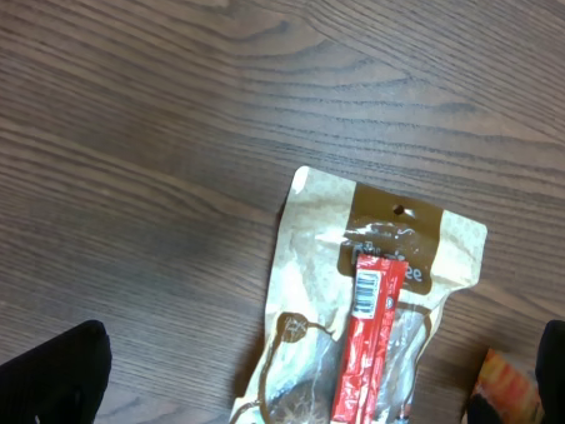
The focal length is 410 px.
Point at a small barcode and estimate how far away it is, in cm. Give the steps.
Position in the image: (366, 287)
Edge pixels: (363, 318), (369, 270)
Size in the image = sqrt((369 - 363)^2 + (318 - 270)^2) = 48 px
Physical size: about 3.3 cm
Depth = focal length * physical size / size in the image = 410 * 3.3 / 48 = 28.2 cm
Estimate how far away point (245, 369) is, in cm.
30.0
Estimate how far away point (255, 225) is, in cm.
28.3
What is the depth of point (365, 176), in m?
0.290
